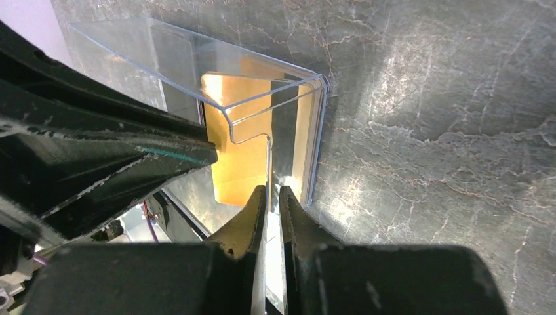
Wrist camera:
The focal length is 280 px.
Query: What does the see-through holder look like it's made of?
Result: It looks like it is made of clear plastic or acrylic.
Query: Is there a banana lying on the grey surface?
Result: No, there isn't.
Query: How far the fingers are from the spot at pixel [237, 158]? No need to be exact.
Result: ~3 centimeters
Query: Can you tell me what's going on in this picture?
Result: Black gripper fingers are at a clear holder with a yellowish-orange item inside, on a mottled grey surface.
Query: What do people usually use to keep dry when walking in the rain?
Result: An umbrella or a raincoat
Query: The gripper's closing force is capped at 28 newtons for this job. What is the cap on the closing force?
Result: 28 newtons
